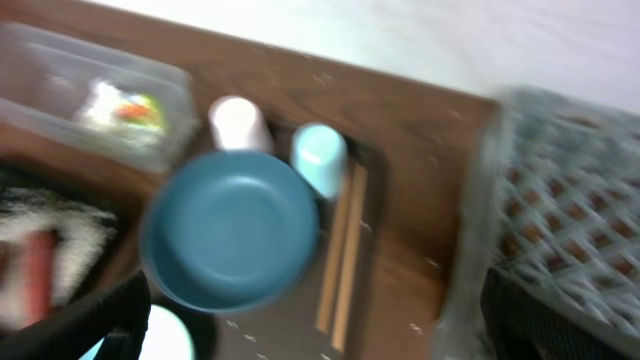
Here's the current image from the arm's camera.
Does the hand's line of travel pass the light blue cup at pixel 318,151 at a distance of 4 cm or less? Return a boolean.
Answer: False
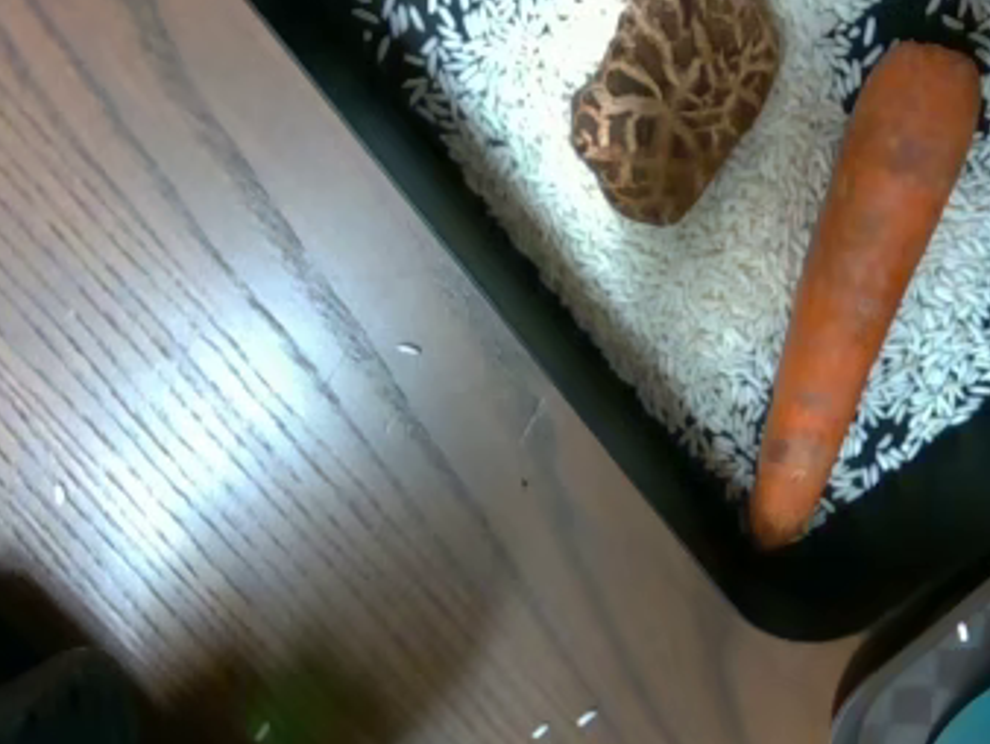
Does the hand's line of travel pass the carrot at pixel 915,112 at a distance of 3.9 cm or less? Return a boolean.
Answer: False
